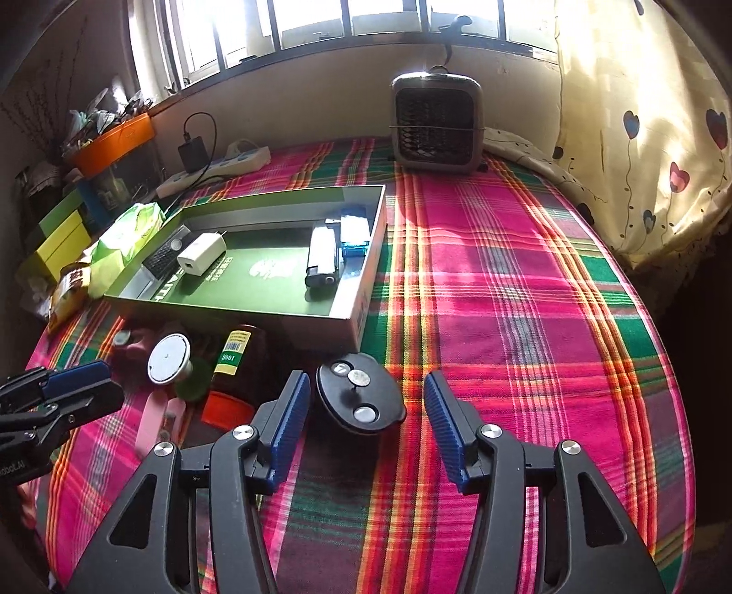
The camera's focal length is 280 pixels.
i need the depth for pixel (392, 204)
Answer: 10.8 in
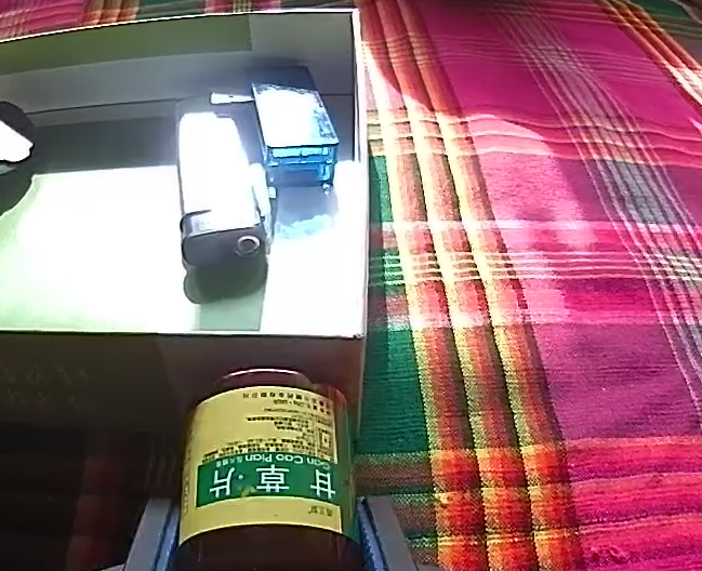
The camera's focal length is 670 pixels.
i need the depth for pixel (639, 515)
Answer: 5.1 in
